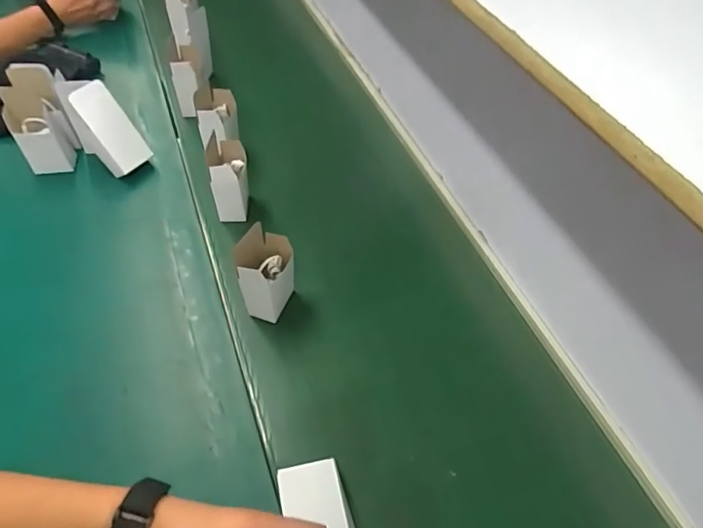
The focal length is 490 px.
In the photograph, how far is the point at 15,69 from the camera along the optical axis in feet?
2.664

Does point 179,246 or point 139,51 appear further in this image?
point 139,51

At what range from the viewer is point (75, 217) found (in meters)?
0.884

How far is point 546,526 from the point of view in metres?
0.521

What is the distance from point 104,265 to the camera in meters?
0.864

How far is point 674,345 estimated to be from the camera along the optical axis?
59.1 centimetres

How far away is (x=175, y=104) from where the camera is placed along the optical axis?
0.972 metres

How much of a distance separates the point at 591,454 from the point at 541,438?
0.053m

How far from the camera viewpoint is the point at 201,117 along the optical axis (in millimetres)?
822

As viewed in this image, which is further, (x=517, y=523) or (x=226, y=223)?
(x=226, y=223)

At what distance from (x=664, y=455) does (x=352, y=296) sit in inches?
17.72

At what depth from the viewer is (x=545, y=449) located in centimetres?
55.4

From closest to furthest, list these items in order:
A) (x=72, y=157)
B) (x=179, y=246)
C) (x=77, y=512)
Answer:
(x=77, y=512) < (x=179, y=246) < (x=72, y=157)

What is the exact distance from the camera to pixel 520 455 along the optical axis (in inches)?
21.94

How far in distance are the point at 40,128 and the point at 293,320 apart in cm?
54.2

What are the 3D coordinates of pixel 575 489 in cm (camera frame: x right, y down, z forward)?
(24.1, 24.2, 53.3)

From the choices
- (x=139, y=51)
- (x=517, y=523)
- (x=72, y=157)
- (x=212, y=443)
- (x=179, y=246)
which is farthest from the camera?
(x=139, y=51)

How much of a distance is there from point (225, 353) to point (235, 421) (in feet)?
0.314

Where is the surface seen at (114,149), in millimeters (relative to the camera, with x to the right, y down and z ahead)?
(-398, -191, 829)

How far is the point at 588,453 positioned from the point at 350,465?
267 millimetres

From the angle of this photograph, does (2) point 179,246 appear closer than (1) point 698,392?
No

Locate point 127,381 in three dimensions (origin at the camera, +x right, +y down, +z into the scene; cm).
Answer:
(-30.9, 16.2, 68.2)

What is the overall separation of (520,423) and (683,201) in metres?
0.403
